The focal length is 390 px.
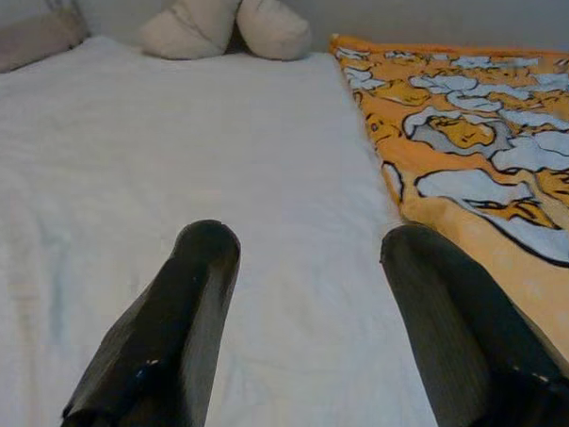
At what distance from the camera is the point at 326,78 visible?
2.888 feet

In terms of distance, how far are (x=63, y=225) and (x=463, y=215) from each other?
392 mm

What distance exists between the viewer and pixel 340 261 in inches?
14.54

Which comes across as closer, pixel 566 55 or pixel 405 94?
pixel 405 94

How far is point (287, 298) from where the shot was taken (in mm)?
331

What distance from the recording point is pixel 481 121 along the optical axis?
65.5cm

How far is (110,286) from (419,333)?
0.311 meters

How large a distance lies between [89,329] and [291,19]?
92.5cm

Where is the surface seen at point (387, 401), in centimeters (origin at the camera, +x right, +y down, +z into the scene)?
(6.9, 12.6, 25.8)

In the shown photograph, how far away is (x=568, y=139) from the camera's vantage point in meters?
0.595

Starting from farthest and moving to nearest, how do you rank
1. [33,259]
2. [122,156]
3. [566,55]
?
[566,55] → [122,156] → [33,259]

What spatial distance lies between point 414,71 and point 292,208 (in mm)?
656

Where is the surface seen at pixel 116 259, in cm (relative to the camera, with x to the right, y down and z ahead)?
(-15.9, 4.4, 36.3)

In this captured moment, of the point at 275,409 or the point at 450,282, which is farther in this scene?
the point at 275,409

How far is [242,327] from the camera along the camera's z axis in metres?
0.305

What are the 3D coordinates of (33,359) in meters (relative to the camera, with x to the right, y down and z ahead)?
(-0.180, 0.104, 0.274)

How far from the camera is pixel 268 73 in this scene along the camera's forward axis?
896 millimetres

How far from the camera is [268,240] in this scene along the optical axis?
394 millimetres

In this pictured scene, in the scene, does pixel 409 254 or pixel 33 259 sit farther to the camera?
pixel 33 259

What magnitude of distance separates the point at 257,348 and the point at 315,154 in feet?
1.115

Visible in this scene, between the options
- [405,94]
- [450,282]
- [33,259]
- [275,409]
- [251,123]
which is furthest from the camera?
[405,94]

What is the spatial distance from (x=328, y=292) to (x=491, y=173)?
11.84 inches

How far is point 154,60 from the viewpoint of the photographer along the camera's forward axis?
38.16 inches
